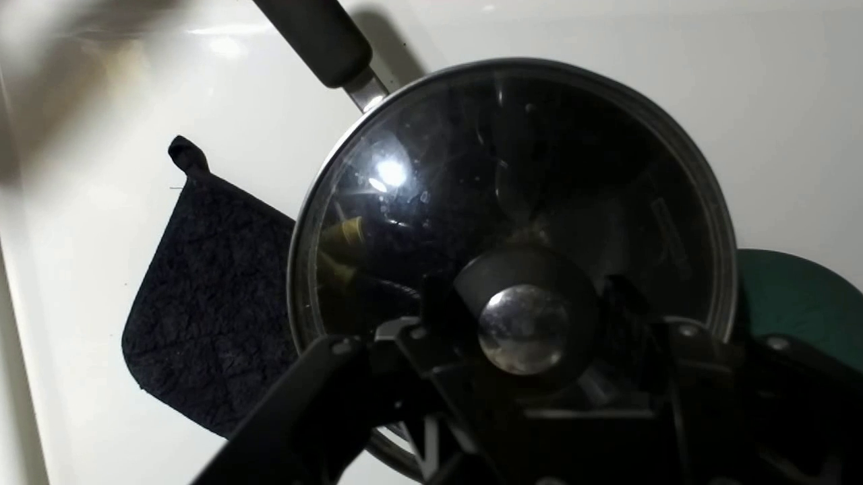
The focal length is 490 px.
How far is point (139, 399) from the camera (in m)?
0.363
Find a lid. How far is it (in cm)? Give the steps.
Location: (516, 153)
Endpoints: (305, 205), (721, 197)
Size in pixels = √((721 - 305)² + (205 - 197)²) = 416 px
Real size ≈ 17.0 cm
Distance from the camera = focal length × real size / size in pixels = 490 × 17.0 / 416 = 20.0 cm
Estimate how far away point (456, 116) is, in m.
0.199
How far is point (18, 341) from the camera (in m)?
0.357
